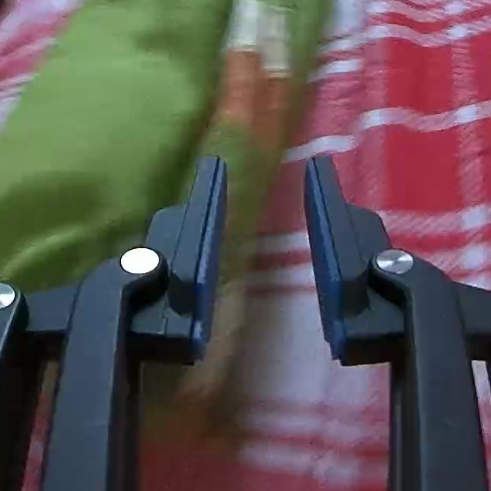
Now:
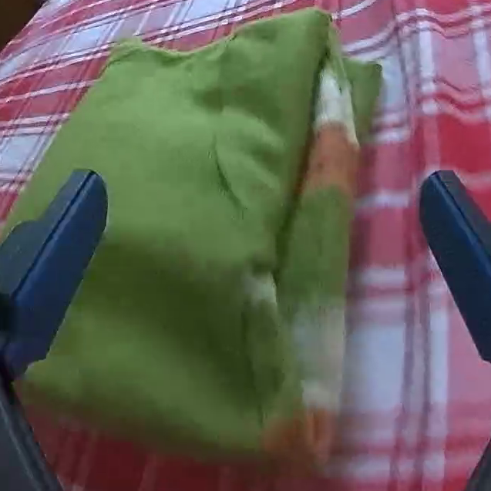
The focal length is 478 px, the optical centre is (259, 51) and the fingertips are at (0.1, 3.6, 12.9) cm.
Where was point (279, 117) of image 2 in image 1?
[198, 48]
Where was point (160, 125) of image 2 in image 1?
[101, 67]
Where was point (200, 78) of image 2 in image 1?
[139, 13]
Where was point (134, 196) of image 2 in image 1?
[66, 150]
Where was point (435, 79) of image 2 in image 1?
out of view
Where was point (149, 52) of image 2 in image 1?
out of view
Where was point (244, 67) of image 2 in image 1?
out of view
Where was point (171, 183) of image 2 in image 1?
[96, 130]
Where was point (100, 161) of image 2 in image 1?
[47, 116]
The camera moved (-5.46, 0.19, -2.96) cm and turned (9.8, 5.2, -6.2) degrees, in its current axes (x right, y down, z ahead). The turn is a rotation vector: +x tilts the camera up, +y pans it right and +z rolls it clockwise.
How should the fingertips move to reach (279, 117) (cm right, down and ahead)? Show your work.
Same point in image 1: (198, 48)
Lens distortion: small
Without the rotation = (198, 48) rotated by (-9.8, -5.2, 6.2) degrees = (148, 122)
Disparity in x = 148 - 279 = -131 px
Pixels from centre = 148 - 259 = -111 px
Depth = (focal length * move right - pixels from centre * move ahead) / disparity = (478 * (-5.46) - (-111) * (-2.96)) / (-131) = (-2609.88 - 328.56) / (-131) = -2938.44 / (-131) = 22.4 cm
Right of the camera = (x - centre x) * depth / focal length = (279 - 259) * 22.4 / 478 = 0.9 cm
Down from the camera = (y - centre y) * depth / focal length = (117 - 51) * 22.4 / 478 = 3.1 cm
From the fingertips = (right, down, depth) - fingertips = (0.9, 3.1, 22.4) - (0.1, 3.6, 12.9) = (0.8, -0.5, 9.5) cm
Is that point where the fingertips would close? no
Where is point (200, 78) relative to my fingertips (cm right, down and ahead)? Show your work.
Same point in image 1: (139, 13)
Lens distortion: small
Without the rotation = (139, 13) rotated by (-9.8, -5.2, 6.2) degrees = (92, 79)
Disparity in x = 92 - 200 = -108 px
Pixels from centre = 92 - 259 = -167 px
Depth = (focal length * move right - pixels from centre * move ahead) / disparity = (478 * (-5.46) - (-167) * (-2.96)) / (-108) = (-2609.88 - 494.32) / (-108) = -3104.2 / (-108) = 28.7 cm
Right of the camera = (x - centre x) * depth / focal length = (200 - 259) * 28.7 / 478 = -3.5 cm
Down from the camera = (y - centre y) * depth / focal length = (78 - 51) * 28.7 / 478 = 1.6 cm
From the fingertips = (right, down, depth) - fingertips = (-3.5, 1.6, 28.7) - (0.1, 3.6, 12.9) = (-3.6, -2.0, 15.8) cm
Is that point where the fingertips would close? no
